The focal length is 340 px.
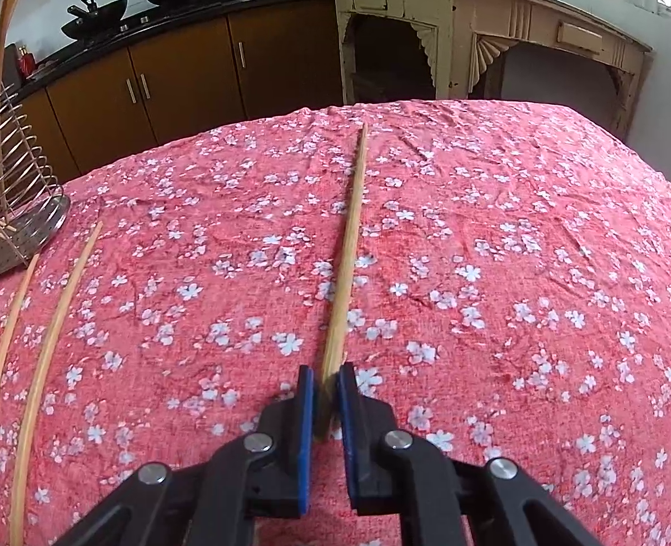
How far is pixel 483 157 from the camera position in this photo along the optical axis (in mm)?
246

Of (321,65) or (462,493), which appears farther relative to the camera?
(321,65)

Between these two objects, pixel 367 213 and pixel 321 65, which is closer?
pixel 367 213

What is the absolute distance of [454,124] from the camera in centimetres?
29.2

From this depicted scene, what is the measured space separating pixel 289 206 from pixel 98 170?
0.768 feet

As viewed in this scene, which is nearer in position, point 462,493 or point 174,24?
point 462,493

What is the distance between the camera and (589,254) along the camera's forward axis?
0.17 m

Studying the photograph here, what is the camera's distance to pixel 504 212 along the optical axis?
0.645 ft

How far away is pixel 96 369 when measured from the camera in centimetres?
12.9

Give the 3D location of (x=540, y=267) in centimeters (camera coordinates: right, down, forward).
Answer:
(11.2, -0.4, 16.2)

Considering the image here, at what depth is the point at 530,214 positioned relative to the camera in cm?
19.6

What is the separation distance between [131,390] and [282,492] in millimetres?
100

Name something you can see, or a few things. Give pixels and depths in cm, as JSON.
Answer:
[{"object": "cream wooden side table", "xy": [485, 35], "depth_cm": 48.2}]

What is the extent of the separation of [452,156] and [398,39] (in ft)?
3.89

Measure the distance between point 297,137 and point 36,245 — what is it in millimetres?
233

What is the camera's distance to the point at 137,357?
134 mm

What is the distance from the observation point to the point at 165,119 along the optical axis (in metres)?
1.09

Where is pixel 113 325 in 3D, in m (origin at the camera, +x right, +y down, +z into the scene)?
(-0.113, 0.026, 0.147)
